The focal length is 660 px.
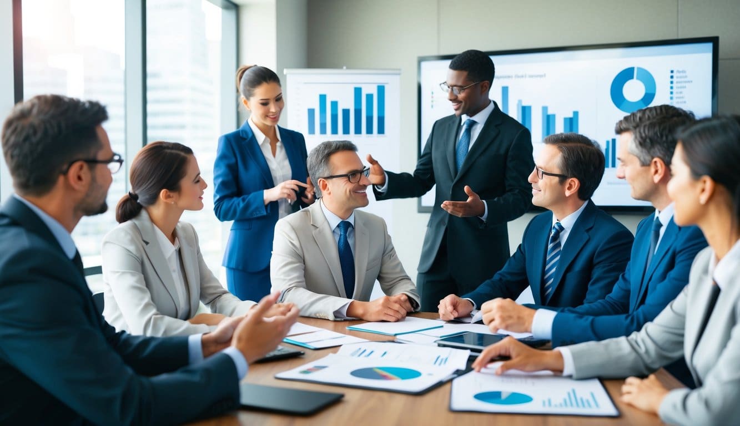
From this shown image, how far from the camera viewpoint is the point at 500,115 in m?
3.60

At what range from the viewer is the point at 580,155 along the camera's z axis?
108 inches

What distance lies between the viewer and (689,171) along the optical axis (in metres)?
1.50

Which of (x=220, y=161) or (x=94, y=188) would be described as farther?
(x=220, y=161)

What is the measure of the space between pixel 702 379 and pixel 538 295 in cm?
122

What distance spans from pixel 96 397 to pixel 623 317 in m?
1.45

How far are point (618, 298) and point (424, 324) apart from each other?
0.70m

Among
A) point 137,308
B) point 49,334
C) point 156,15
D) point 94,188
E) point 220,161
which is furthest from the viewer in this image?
point 156,15

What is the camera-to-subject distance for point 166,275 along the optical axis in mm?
2373

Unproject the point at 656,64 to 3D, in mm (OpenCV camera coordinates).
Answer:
(2126, -1106, 4887)

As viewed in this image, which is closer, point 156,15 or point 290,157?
point 290,157

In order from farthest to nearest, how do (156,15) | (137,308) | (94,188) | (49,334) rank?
(156,15), (137,308), (94,188), (49,334)

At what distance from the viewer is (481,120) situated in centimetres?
361

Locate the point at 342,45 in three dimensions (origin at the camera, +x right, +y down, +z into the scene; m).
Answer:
(-0.24, -1.48, 5.84)

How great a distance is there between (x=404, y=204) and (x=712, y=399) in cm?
439

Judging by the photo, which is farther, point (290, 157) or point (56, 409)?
point (290, 157)

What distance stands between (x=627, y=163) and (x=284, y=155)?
6.46 ft

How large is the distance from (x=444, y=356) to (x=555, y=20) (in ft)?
13.5

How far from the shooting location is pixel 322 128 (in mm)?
5160

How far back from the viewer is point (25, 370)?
1287 millimetres

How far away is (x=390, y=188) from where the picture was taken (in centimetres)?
371

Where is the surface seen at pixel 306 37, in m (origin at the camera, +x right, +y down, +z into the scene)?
(-0.57, -1.58, 5.92)

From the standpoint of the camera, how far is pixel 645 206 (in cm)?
496
